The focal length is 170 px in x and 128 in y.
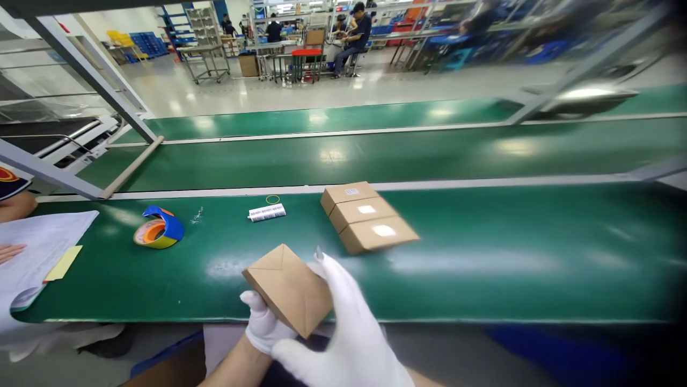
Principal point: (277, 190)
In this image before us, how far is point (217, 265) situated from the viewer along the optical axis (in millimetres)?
405

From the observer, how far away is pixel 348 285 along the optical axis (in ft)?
0.583

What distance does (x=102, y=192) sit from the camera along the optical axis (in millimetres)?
590

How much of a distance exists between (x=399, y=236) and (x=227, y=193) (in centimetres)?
54.0

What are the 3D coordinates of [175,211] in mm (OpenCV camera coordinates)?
(-332, 92, 543)

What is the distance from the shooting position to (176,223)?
49.7cm

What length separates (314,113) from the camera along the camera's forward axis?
5.019 m

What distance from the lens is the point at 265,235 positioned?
0.463 m

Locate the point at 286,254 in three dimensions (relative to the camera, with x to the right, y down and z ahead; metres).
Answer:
(0.014, 0.125, 0.245)

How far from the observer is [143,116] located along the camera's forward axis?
4.049ft

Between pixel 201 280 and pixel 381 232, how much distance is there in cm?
41.6

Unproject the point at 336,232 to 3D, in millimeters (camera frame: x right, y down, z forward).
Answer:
(159, 150, 446)

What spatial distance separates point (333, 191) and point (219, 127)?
6.616m

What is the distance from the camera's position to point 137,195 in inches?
25.18

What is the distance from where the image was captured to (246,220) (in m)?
0.498
